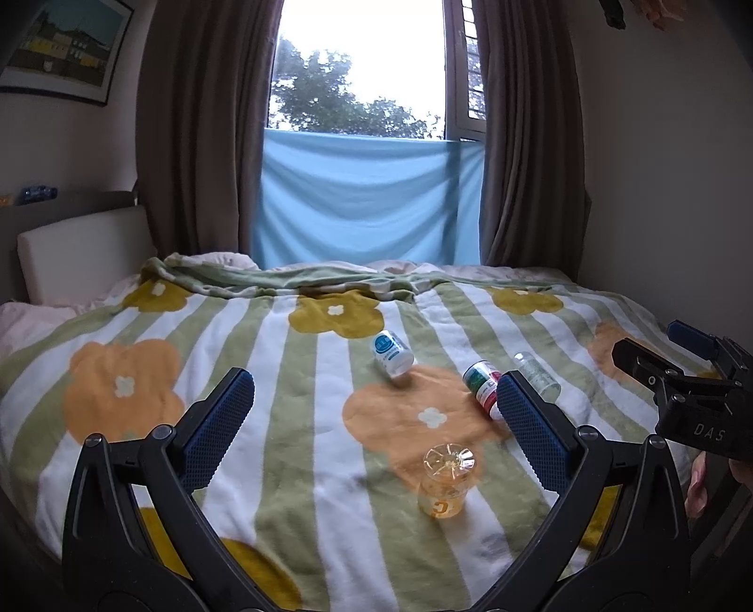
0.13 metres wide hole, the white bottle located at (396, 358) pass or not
yes

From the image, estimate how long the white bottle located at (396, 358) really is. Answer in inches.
3.6

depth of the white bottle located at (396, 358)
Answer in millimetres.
518

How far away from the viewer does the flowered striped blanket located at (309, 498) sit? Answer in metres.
0.269

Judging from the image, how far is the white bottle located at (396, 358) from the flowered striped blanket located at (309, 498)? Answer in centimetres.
29.9

